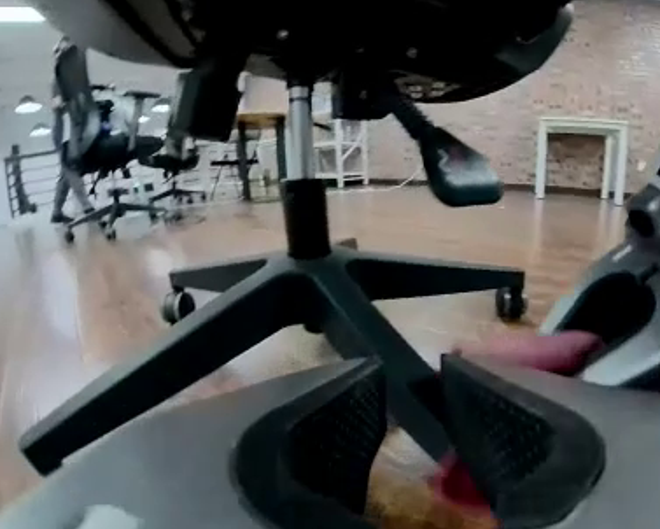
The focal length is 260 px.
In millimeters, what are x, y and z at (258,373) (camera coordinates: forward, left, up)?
(371, 103, -150)

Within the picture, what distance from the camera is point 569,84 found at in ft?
5.470

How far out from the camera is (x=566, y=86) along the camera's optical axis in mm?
1700

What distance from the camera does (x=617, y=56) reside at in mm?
1191

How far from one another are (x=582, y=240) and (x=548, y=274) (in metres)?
0.471

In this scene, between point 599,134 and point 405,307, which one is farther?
point 599,134

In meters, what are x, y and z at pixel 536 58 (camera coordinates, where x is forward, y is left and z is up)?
(0.159, -0.189, 0.202)

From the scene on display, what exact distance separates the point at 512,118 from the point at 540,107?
1.136ft

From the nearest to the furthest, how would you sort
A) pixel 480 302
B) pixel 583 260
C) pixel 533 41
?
pixel 533 41, pixel 480 302, pixel 583 260

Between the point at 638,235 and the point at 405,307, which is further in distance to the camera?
the point at 405,307

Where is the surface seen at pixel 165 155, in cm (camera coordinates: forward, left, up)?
(223.6, 153.2, 92.3)

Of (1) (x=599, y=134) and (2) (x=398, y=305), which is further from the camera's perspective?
(1) (x=599, y=134)

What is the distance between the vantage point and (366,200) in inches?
81.93

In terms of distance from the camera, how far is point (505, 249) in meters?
0.746

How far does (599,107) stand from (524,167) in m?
1.115

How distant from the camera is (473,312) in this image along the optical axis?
43.7 centimetres

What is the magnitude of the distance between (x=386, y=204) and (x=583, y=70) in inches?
107.64

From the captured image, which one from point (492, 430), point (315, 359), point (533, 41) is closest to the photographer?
point (492, 430)

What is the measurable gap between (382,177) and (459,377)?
146.46 inches

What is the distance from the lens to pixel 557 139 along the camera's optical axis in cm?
193.1

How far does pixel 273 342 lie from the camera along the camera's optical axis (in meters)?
0.436

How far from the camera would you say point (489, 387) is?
0.222ft

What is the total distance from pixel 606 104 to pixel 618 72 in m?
0.421
